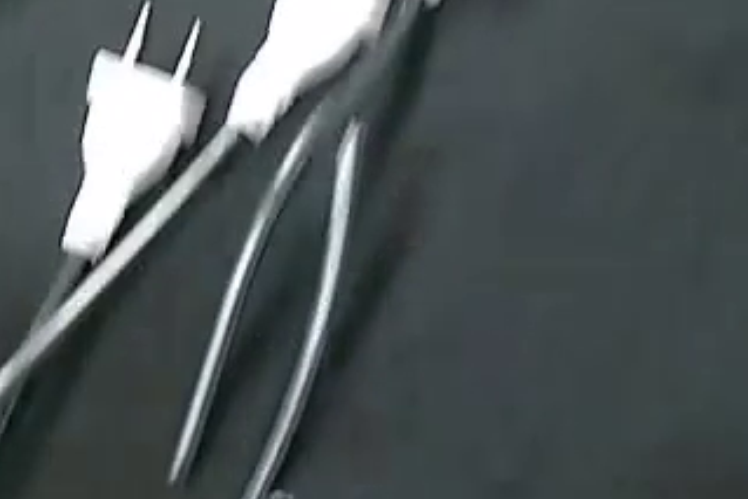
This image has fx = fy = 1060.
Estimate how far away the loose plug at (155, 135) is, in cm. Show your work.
Physical size ≈ 2.3 cm
Endpoints: (85, 124), (194, 142)
Size in the image = √((194 - 85)² + (142 - 124)²) = 110 px
Depth = focal length · physical size / size in the image = 1060 · 2.3 / 110 = 22.2 cm
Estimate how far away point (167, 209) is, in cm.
22.5
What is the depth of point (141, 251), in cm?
22.4
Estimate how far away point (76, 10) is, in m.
0.236
